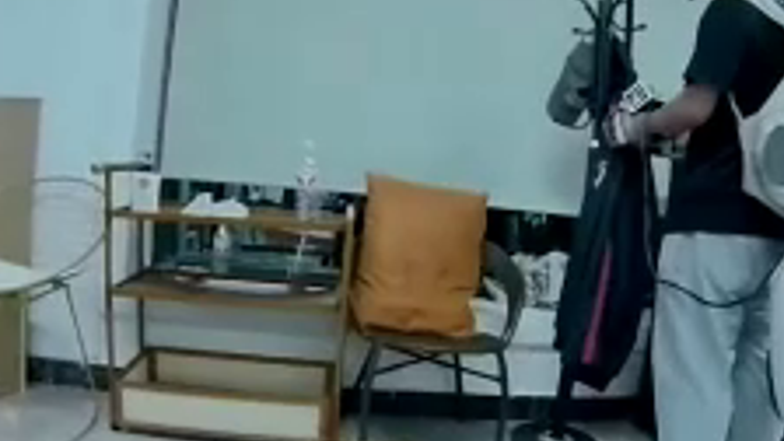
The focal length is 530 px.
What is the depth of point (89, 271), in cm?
163.7
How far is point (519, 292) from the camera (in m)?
1.47
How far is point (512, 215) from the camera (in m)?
1.93
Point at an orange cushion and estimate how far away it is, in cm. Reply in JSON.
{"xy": [418, 274], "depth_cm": 151.3}
